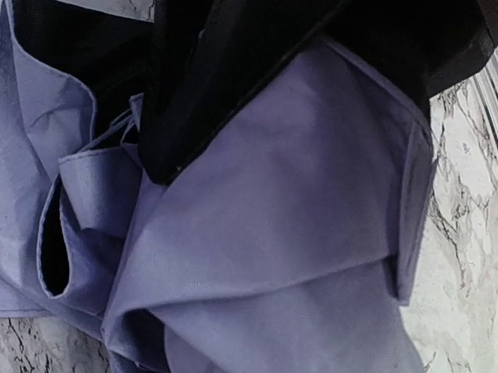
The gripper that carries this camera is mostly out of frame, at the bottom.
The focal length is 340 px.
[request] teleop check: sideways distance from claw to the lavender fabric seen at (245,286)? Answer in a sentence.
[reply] In the left-right direction, the lavender fabric seen at (245,286) is displaced from the claw by 0.6 centimeters to the left.
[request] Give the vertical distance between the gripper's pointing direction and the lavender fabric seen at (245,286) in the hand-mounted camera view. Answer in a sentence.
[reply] In the wrist camera image, the vertical offset of the lavender fabric seen at (245,286) from the gripper's pointing line is 5.3 centimeters up.
